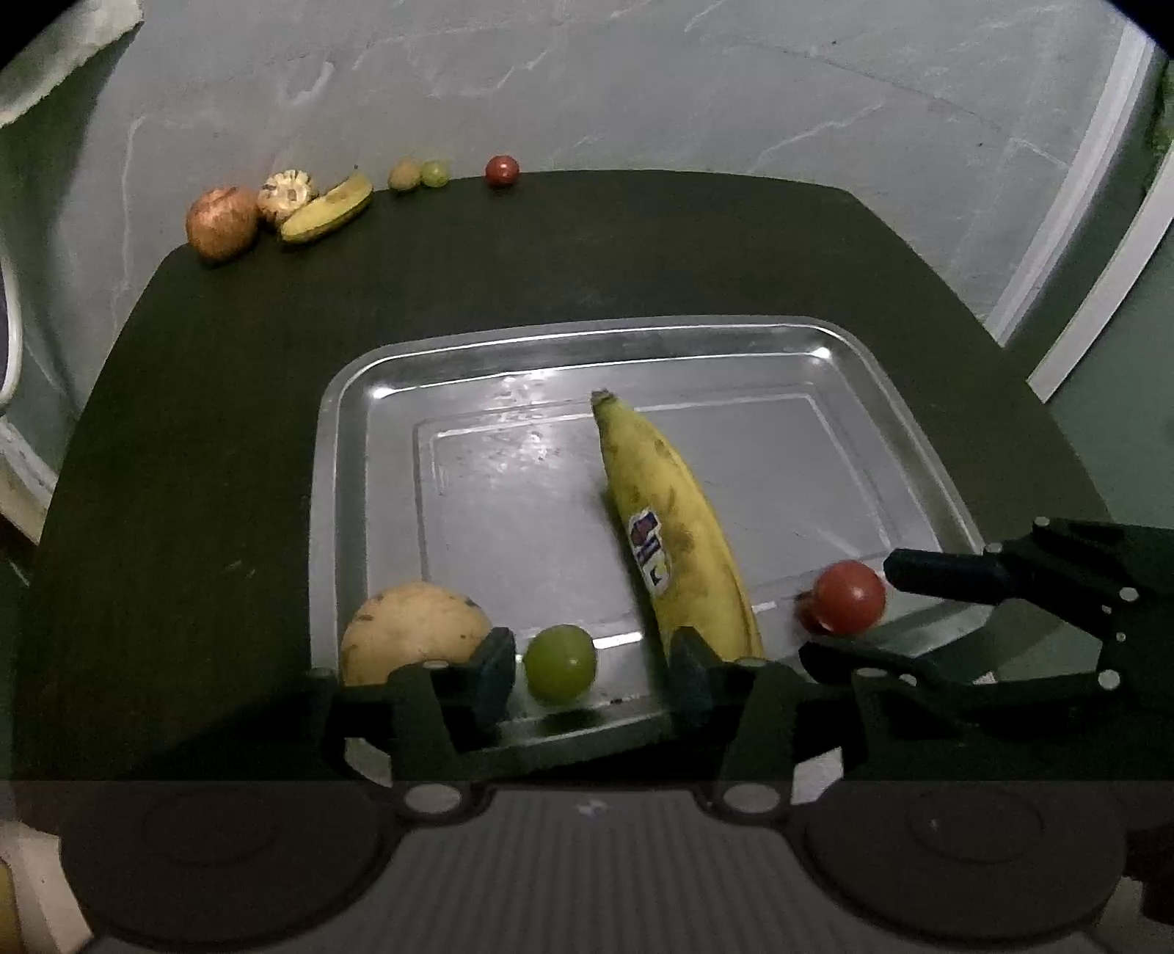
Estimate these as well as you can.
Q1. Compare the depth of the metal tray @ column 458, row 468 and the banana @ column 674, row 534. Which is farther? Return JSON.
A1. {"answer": "metal tray"}

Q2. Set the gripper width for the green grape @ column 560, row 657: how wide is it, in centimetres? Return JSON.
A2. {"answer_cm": 2.5}

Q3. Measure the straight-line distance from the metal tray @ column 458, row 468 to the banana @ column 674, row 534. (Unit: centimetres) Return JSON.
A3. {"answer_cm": 10.4}

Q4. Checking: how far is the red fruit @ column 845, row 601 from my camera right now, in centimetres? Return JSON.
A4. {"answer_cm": 19.0}

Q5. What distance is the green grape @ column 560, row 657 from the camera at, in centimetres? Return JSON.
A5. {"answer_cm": 17.9}

